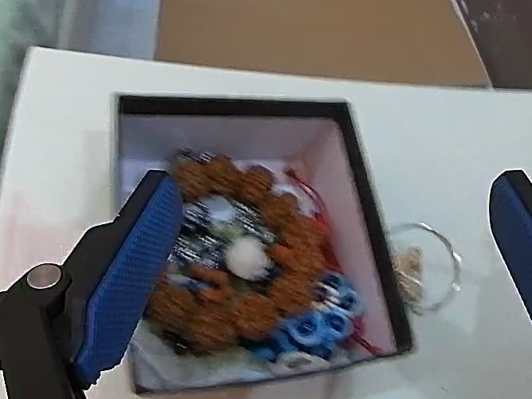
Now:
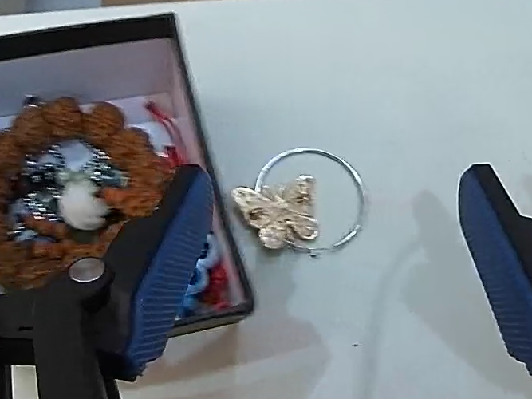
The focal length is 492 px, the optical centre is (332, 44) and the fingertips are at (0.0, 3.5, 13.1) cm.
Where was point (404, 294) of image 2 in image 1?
[489, 346]
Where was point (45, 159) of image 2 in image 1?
[192, 209]
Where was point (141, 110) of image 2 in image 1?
[281, 174]
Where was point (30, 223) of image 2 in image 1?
[196, 270]
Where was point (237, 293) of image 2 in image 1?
[388, 342]
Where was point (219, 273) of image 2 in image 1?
[359, 323]
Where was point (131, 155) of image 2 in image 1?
[288, 216]
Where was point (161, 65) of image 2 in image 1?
[311, 139]
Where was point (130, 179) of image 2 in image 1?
[284, 238]
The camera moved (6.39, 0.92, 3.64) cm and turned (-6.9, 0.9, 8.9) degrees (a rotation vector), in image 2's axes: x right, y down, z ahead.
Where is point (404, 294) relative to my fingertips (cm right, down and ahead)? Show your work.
Match in image 1: (489, 346)
Lens distortion: too large to triangulate
Estimated depth ~ 18.9 cm
Right of the camera ~ 3.1 cm
Down from the camera ~ 10.7 cm
From the fingertips = (right, down, depth) - fingertips = (3.1, 10.7, 18.9) - (0.0, 3.5, 13.1) = (3.1, 7.2, 5.8) cm
Between the fingers? no
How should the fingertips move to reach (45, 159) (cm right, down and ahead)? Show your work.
Match in image 1: (192, 209)
Lens distortion: too large to triangulate
Estimated depth ~ 16.9 cm
Right of the camera ~ -11.5 cm
Down from the camera ~ 4.6 cm
From the fingertips = (right, down, depth) - fingertips = (-11.5, 4.6, 16.9) - (0.0, 3.5, 13.1) = (-11.5, 1.1, 3.8) cm
Between the fingers? no
